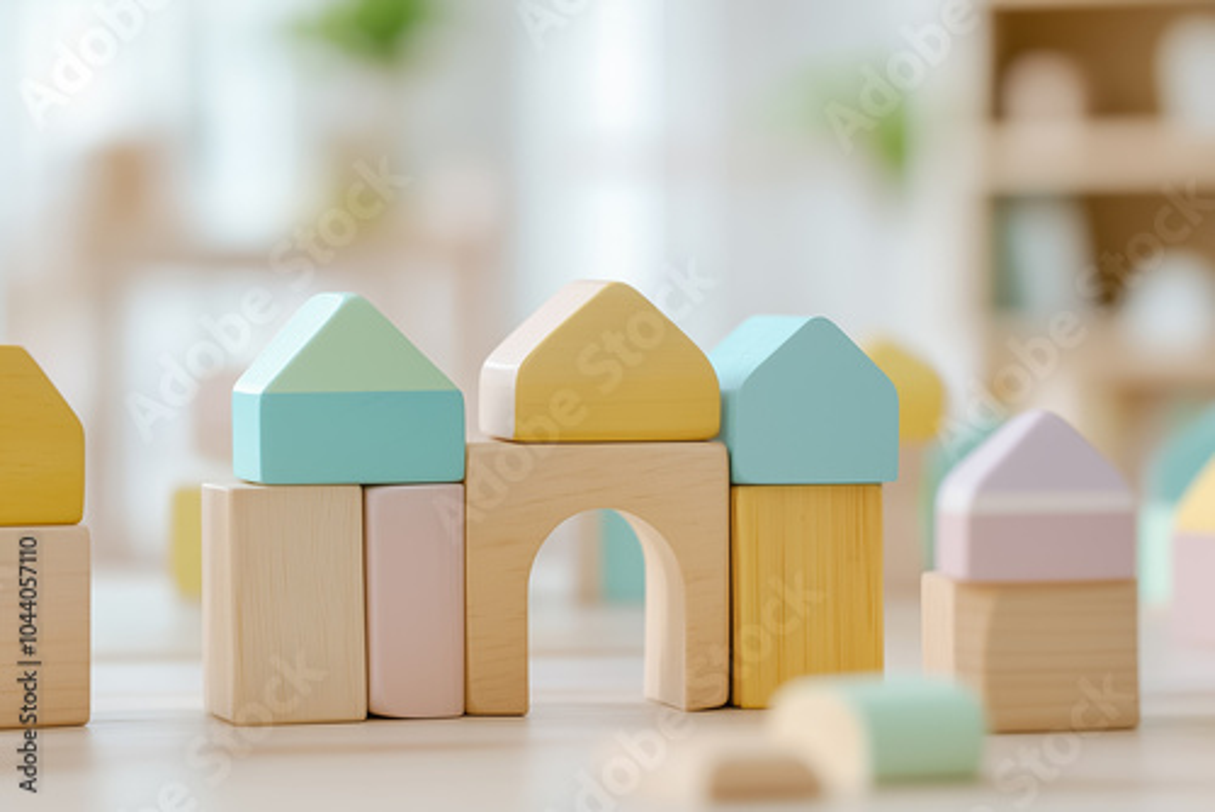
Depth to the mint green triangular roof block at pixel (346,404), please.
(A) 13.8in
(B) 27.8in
(B)
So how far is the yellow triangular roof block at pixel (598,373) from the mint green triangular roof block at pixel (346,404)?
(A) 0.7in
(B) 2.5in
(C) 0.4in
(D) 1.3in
(B)
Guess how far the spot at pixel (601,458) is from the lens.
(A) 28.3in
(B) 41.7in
(A)
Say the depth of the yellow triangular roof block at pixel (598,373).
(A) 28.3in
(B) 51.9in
(A)
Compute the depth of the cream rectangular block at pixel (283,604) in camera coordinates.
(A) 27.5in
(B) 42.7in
(A)
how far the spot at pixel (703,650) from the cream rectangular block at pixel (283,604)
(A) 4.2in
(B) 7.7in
(A)
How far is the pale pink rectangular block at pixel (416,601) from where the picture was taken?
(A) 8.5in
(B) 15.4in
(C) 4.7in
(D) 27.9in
(D)
